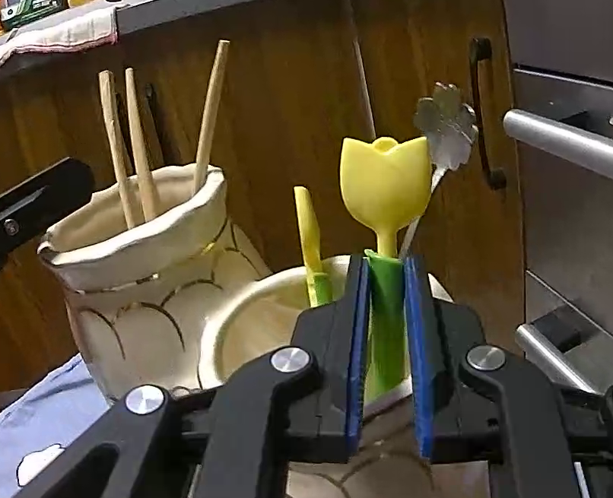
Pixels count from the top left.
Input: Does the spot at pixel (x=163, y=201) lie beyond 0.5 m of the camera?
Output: no
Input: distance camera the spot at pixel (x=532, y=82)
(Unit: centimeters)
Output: 32.7
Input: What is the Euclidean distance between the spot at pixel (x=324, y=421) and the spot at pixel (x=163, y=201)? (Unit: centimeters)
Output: 15.6
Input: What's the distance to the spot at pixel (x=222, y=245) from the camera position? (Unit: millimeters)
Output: 170
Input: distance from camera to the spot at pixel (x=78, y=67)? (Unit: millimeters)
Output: 694
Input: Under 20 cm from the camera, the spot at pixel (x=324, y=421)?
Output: yes
